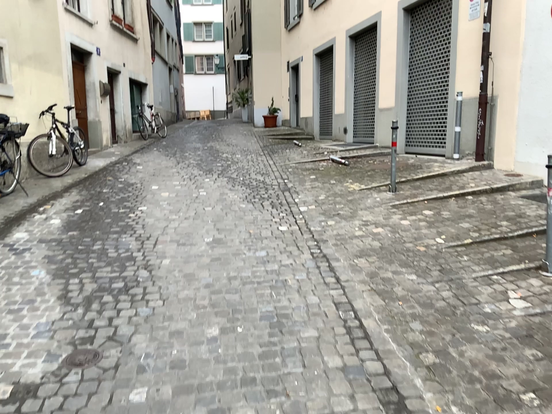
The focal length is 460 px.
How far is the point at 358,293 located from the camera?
3.06 meters

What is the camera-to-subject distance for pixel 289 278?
3.30 m

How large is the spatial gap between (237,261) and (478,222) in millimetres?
2436

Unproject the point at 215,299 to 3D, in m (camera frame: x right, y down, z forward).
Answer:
(-0.36, 0.60, 2.96)

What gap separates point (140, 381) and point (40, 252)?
215cm

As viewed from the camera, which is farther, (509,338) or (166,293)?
(166,293)

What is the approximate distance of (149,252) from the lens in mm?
3797

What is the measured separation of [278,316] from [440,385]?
983mm

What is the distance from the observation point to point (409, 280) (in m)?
3.24

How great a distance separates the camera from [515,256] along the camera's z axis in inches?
143

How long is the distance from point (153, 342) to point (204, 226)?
6.90ft

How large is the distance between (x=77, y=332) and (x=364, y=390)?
1.60 metres

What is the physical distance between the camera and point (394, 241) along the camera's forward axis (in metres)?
4.00

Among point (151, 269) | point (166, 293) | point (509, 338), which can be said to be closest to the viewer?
point (509, 338)

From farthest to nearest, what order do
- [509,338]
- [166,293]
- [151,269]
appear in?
[151,269], [166,293], [509,338]

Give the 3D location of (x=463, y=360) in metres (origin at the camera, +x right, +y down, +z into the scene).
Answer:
(0.97, 0.77, 2.31)

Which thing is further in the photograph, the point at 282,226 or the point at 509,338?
the point at 282,226

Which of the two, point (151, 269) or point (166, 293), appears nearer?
point (166, 293)

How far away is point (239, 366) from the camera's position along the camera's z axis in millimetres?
2270

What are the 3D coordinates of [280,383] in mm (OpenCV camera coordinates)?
(42, 824, 2141)

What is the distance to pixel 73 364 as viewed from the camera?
2301mm

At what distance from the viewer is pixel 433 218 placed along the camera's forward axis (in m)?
4.61

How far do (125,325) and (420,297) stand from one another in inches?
72.8
